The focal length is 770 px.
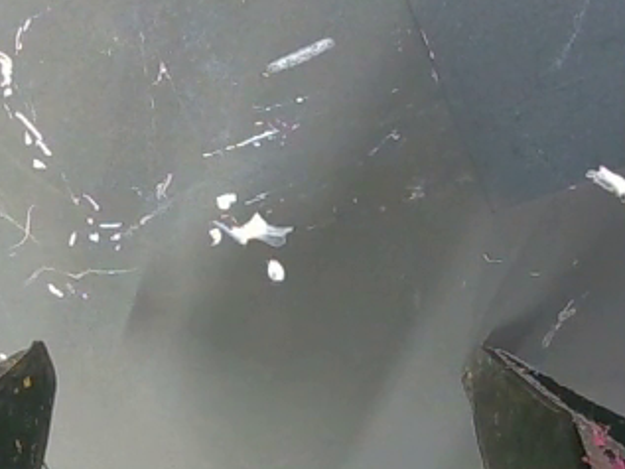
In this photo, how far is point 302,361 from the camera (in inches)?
6.51

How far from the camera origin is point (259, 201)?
0.156 m

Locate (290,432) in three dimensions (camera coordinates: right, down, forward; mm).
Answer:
(-5, 44, 171)

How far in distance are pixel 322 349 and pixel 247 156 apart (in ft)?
0.144

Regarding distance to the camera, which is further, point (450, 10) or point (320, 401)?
point (320, 401)

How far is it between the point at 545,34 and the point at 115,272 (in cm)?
9.9

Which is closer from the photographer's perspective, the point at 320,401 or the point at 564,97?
the point at 564,97

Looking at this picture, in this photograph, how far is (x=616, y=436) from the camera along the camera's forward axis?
0.100m

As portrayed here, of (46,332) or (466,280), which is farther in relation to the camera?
(46,332)

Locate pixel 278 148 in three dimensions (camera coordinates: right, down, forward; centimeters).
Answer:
(-0.7, -1.7, 15.1)

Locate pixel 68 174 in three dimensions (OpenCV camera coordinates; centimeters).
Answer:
(-5.2, -1.3, 16.2)

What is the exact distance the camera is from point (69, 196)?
0.535 feet

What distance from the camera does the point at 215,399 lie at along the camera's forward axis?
0.565 feet

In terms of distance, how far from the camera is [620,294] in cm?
14.9

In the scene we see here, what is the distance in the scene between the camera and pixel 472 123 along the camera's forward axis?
14.4cm

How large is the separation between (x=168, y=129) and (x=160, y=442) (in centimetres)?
7.4

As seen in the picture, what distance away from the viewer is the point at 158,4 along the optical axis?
5.78 inches

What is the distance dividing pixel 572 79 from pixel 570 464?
2.71 inches

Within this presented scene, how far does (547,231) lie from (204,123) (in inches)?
2.72

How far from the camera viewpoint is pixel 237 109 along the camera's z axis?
0.494 feet

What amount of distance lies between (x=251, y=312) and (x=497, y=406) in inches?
2.16
